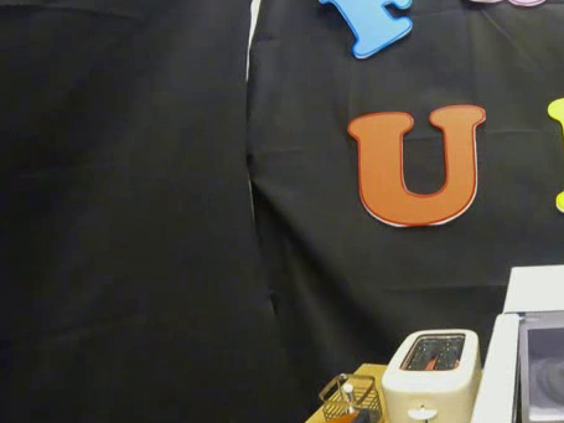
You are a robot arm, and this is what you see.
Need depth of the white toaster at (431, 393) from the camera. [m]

I'd estimate 0.392 m.

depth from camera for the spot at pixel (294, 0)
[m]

Around 0.978 m.

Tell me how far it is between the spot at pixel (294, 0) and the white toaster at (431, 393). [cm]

My estimate is 108.3 cm.

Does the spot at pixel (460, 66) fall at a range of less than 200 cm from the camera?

Yes.

